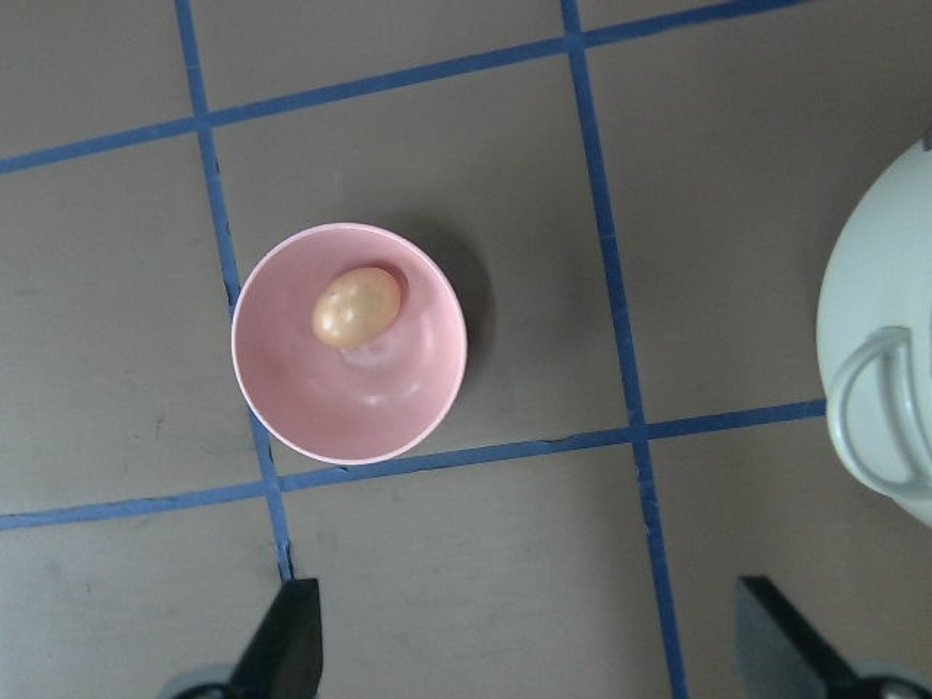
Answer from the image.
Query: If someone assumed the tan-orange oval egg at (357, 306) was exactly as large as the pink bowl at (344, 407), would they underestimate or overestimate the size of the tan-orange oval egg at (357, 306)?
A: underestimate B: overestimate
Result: B
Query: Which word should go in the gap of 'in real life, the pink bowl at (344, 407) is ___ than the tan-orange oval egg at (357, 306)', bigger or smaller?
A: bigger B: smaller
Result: A
